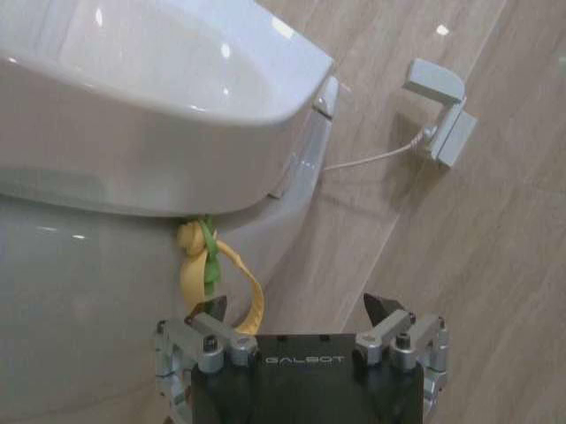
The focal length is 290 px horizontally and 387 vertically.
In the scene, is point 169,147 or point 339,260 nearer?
point 169,147

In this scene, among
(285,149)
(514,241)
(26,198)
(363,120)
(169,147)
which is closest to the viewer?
(26,198)

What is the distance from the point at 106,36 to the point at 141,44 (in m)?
0.02

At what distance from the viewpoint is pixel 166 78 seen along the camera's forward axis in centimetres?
18.7

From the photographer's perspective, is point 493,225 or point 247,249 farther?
point 493,225

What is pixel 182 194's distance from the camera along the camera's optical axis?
17.4cm

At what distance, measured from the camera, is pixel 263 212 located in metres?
0.34

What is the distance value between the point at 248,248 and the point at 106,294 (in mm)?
152

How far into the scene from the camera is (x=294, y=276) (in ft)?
2.59

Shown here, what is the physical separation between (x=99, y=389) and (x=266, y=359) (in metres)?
0.12

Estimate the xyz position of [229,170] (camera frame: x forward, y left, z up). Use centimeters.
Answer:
(19.8, 3.8, 2.6)

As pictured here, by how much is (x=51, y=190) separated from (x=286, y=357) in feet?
0.39

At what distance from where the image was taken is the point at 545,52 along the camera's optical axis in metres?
0.48

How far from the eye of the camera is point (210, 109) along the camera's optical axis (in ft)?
0.60

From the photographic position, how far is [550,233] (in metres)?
0.34

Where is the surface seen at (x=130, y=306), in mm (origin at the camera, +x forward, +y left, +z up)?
(169, 91, -38)

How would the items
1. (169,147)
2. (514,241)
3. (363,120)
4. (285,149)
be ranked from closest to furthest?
(169,147) → (285,149) → (514,241) → (363,120)

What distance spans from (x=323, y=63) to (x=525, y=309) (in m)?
0.34

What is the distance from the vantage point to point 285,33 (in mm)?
402

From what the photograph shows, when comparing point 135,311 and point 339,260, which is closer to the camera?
point 135,311

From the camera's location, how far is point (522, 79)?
1.662 ft

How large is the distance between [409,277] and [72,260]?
24.06 inches

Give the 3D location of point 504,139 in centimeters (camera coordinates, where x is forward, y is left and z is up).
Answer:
(48.7, -37.5, 10.4)
